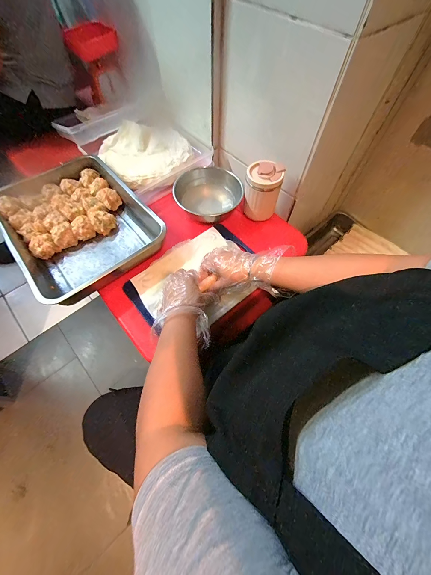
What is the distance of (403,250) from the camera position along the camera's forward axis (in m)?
0.768

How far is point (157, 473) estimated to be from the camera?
0.182m

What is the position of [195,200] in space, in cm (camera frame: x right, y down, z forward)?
(-5.5, -23.3, 65.0)

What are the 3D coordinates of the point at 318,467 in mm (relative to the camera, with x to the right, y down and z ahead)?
(51, 90, 120)

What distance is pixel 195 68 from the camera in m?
0.615

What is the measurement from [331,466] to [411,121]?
839 mm

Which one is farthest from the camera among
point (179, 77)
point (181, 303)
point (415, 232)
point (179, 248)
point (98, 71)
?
point (98, 71)

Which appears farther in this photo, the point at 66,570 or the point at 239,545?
the point at 66,570

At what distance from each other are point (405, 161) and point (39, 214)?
0.986m

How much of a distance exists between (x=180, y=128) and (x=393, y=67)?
562 mm

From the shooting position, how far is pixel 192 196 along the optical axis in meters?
0.651

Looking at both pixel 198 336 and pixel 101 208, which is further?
pixel 101 208

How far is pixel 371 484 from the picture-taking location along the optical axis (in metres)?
0.105

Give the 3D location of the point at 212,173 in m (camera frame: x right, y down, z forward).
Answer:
(-0.008, -0.310, 0.658)

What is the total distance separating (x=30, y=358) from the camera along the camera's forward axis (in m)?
1.025

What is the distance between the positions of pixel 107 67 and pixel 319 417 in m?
1.210

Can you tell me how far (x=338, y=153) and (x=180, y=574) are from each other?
0.978m

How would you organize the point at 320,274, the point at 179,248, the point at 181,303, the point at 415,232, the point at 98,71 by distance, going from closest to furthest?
1. the point at 320,274
2. the point at 181,303
3. the point at 179,248
4. the point at 415,232
5. the point at 98,71

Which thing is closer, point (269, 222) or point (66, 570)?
point (269, 222)

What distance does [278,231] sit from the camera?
0.623 meters

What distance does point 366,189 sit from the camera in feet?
2.531

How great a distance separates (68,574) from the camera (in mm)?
763

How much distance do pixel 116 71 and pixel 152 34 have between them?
0.914 ft
